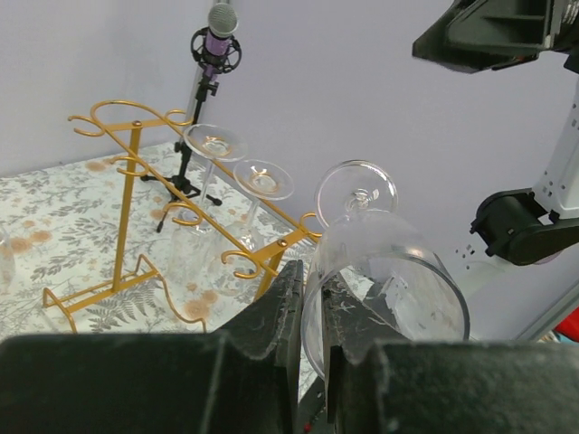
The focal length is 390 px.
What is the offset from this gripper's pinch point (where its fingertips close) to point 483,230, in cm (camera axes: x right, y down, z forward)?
(25.8, -0.2, 36.6)

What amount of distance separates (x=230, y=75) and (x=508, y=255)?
0.814m

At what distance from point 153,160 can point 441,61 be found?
32.95 inches

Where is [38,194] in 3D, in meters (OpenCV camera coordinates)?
(-0.486, -0.043, 0.785)

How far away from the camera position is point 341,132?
0.921 m

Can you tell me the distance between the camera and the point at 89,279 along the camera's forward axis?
67.0 cm

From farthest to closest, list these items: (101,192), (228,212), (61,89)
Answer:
(228,212), (101,192), (61,89)

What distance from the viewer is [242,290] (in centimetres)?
76.7

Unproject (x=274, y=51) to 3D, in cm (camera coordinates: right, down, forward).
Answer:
(-3.4, -40.0, 94.2)

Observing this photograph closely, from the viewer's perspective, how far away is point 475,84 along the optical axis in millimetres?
741

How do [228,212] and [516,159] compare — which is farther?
[228,212]

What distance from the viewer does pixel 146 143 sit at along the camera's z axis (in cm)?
106.2

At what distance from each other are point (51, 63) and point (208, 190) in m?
0.412

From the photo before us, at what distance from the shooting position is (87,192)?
0.841 metres

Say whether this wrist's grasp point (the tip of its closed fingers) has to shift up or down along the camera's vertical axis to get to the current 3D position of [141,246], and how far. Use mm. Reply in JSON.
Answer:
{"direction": "down", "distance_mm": 37}

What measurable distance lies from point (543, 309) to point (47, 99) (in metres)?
1.104

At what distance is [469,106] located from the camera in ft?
2.487

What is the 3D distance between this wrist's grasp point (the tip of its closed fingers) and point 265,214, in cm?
86.3

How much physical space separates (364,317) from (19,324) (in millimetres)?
635

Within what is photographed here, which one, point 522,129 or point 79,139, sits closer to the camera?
point 522,129

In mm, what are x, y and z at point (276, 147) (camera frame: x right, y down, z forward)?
(-32, -181, 1026)

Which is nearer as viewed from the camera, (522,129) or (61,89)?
(522,129)

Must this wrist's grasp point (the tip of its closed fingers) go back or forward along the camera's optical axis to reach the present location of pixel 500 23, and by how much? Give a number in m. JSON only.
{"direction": "forward", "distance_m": 0.147}

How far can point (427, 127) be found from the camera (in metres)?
0.815

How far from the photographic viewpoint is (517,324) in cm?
84.5

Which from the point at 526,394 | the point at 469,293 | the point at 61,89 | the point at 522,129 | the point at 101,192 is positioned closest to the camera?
the point at 526,394

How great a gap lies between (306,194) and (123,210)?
1.862 feet
